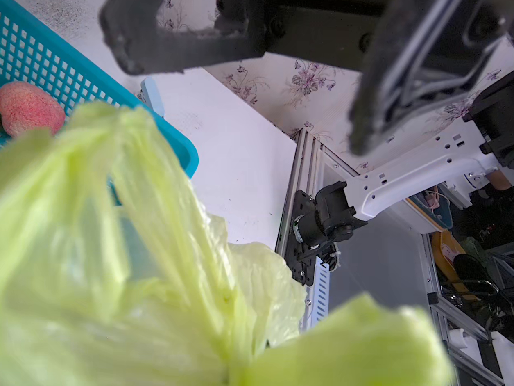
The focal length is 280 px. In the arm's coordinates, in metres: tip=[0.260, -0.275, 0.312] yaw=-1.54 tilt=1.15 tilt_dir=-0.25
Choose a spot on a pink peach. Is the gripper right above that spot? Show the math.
Pink peach: at (29, 108)
Where the gripper would land: (111, 380)
Gap right in the picture ≈ -0.168 m
Gap up in the picture ≈ 0.249 m
Picture right, in the arm's axes = (cos(yaw), sin(yaw)) = (cos(-1.54), sin(-1.54)) = (0.031, -1.000)
Picture up, in the arm's axes = (-sin(yaw), cos(yaw)) = (1.000, 0.031)
Move = gap right × picture right + gap up × picture up = -0.168 × (0.031, -1.000) + 0.249 × (1.000, 0.031) = (0.244, 0.176) m
New position = tip + move = (0.260, -0.275) + (0.244, 0.176) = (0.504, -0.099) m
Length of the move = √(0.244² + 0.176²) = 0.301 m
Lined up (within 0.02 m)? 0.301 ≥ 0.02, so no
